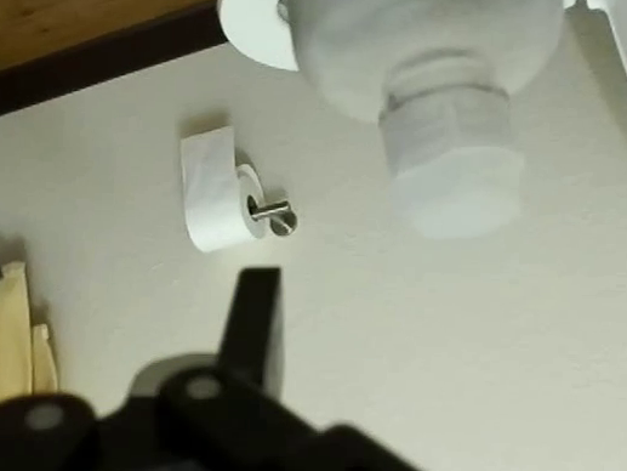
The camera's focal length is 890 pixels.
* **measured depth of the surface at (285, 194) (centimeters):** 151.5
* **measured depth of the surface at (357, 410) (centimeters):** 138.1
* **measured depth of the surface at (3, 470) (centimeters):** 10.0
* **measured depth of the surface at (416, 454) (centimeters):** 133.2
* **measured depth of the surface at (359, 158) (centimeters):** 148.1
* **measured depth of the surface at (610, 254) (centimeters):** 129.1
